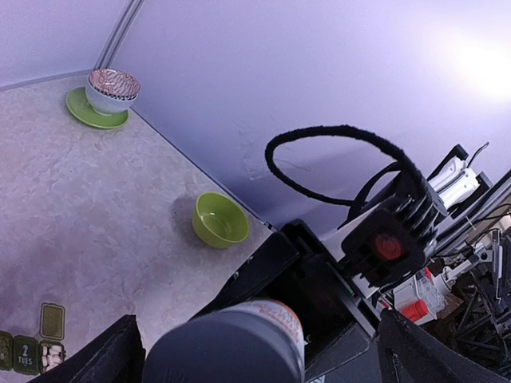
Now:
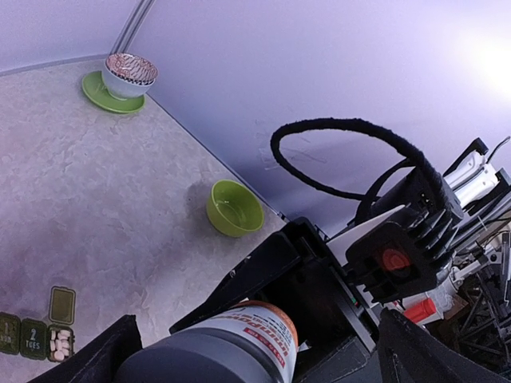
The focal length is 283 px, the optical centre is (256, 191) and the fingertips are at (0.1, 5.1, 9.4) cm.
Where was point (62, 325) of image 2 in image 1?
[53, 341]
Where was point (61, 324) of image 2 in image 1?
[51, 339]
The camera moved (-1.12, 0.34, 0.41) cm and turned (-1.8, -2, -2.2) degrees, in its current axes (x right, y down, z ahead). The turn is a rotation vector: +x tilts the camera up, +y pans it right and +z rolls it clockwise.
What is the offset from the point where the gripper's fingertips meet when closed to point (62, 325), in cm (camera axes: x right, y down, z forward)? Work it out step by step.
Same point in image 1: (53, 341)
Lens distortion: too large to triangulate
Depth by eye ≈ 22.2 cm
Right of the camera ≈ -20.2 cm
Down from the camera ≈ 13.9 cm
Offset = (right, down, depth) - fingertips = (-20.2, 13.9, 22.2) - (0.1, 5.1, 9.4) = (-20.3, 8.8, 12.8) cm
Would closing now pinch that exact spot? no
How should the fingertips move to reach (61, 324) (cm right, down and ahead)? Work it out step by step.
Same point in image 1: (51, 339)
Lens distortion: too large to triangulate
Depth by eye ≈ 22.1 cm
Right of the camera ≈ -20.3 cm
Down from the camera ≈ 13.7 cm
Offset = (right, down, depth) - fingertips = (-20.3, 13.7, 22.1) - (0.1, 5.1, 9.4) = (-20.4, 8.6, 12.7) cm
Would closing now pinch that exact spot? no
